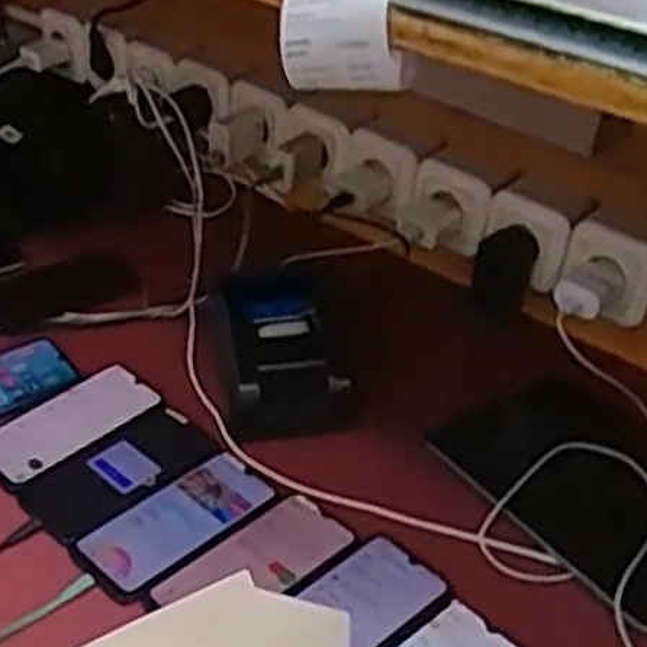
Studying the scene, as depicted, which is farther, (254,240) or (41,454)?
(254,240)

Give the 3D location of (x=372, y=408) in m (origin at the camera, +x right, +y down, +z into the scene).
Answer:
(0.042, 0.075, 0.916)

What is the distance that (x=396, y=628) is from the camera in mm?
734

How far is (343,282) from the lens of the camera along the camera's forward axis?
96.1cm

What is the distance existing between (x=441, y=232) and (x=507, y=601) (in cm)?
36.0

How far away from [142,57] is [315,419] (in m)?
0.497

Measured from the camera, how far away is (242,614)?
502 mm

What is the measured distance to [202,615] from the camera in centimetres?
48.3

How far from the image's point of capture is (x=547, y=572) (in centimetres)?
78.9

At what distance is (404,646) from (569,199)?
1.392 ft

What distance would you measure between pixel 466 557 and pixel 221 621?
0.345 meters

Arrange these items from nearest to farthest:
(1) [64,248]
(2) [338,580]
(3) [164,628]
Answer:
(3) [164,628] → (2) [338,580] → (1) [64,248]

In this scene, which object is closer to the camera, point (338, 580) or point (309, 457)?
point (338, 580)

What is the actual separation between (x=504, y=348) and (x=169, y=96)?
441 millimetres

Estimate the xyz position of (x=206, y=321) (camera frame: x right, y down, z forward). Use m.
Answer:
(-0.113, -0.002, 1.002)

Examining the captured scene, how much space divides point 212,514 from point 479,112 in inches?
17.22

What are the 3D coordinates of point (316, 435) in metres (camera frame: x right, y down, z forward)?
(-0.006, 0.098, 0.902)

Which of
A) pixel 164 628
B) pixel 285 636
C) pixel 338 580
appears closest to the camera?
pixel 164 628

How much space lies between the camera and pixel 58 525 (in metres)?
0.805

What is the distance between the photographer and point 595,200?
3.045 ft

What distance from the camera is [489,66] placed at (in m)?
0.502

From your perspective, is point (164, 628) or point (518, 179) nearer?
point (164, 628)

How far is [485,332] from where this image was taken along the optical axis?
0.986 m
